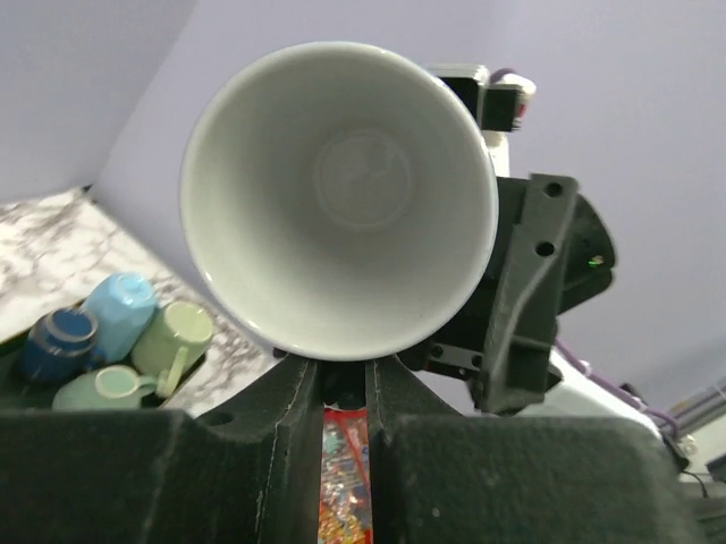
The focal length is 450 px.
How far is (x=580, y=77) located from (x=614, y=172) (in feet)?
0.48

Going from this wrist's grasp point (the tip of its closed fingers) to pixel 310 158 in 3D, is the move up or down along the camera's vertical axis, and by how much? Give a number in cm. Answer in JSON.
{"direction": "up", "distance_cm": 5.5}

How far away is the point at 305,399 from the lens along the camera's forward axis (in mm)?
88

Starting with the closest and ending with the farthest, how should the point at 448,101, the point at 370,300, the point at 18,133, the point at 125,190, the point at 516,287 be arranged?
1. the point at 448,101
2. the point at 370,300
3. the point at 516,287
4. the point at 18,133
5. the point at 125,190

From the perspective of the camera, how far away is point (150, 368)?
0.61 metres

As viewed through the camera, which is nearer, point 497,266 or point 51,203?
point 497,266

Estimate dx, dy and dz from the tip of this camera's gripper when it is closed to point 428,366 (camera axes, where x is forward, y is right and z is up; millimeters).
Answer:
(70, 37, -25)

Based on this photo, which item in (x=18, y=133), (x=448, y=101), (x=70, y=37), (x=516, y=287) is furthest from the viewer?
(x=18, y=133)

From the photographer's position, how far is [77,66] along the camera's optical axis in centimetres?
58.7

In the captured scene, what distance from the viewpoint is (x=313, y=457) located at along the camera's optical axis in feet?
0.33

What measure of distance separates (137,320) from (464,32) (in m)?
0.59

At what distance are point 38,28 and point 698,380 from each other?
41.74 inches

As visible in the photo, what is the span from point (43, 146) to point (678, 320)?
1.01 m

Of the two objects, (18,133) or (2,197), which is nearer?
(18,133)

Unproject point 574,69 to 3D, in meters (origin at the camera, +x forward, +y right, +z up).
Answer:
(0.611, 0.290, 0.289)

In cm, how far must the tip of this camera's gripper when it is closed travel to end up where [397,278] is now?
3.5

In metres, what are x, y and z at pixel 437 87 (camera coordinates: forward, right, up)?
(0.089, 0.014, 0.038)

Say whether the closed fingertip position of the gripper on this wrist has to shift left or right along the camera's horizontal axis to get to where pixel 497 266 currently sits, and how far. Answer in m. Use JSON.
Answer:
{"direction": "right", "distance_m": 0.067}

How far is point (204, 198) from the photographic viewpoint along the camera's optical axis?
0.10 m

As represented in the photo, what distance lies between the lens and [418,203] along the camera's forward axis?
13.7 cm

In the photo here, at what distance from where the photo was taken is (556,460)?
0.105 ft

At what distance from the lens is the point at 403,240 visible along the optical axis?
135mm

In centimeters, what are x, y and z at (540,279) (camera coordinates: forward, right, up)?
(17.4, 6.9, -0.1)

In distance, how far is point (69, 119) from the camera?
649mm

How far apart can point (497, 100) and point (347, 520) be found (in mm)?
628

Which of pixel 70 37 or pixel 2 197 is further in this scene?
pixel 2 197

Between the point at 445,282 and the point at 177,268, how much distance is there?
2.780ft
